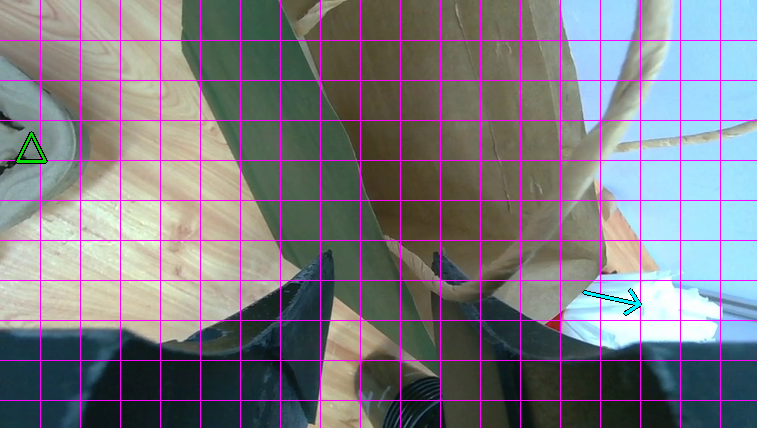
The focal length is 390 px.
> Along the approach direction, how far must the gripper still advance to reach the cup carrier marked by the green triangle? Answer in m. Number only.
0.114
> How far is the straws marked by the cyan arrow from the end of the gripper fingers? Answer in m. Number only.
0.282
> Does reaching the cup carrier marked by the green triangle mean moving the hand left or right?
left
